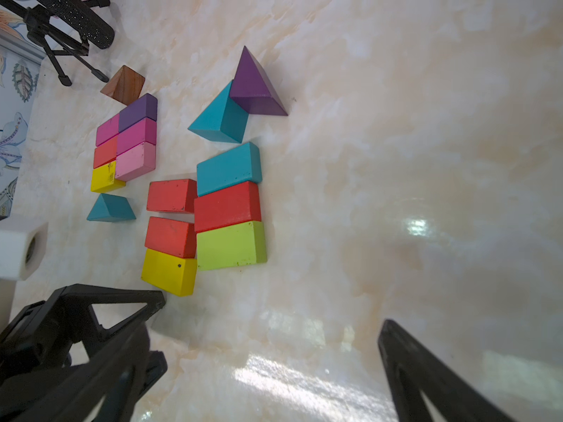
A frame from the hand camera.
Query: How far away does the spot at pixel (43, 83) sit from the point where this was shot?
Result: 52.6 centimeters
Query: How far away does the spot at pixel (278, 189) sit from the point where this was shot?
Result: 18.8 centimeters
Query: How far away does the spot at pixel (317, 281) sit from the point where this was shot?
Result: 16.5 centimeters
